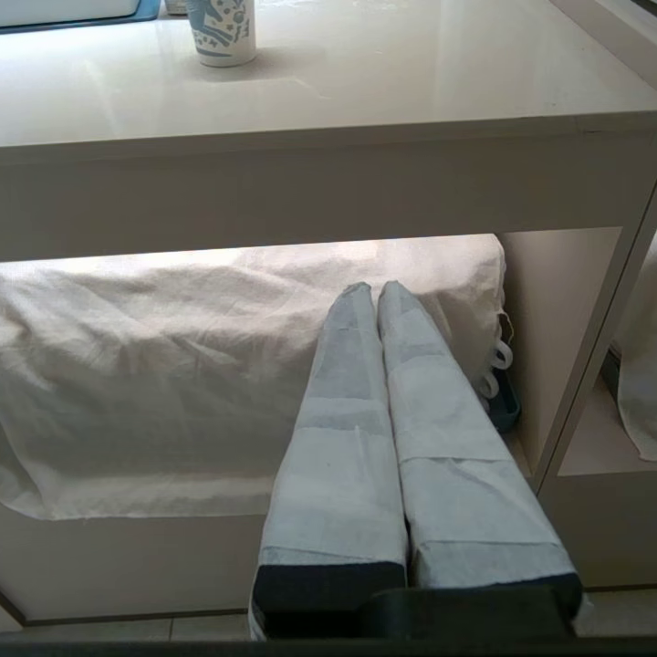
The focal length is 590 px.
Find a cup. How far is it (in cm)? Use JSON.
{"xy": [228, 44], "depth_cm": 51.3}
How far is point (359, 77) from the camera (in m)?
0.492
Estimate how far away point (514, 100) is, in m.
0.447
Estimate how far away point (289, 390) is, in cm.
74.9
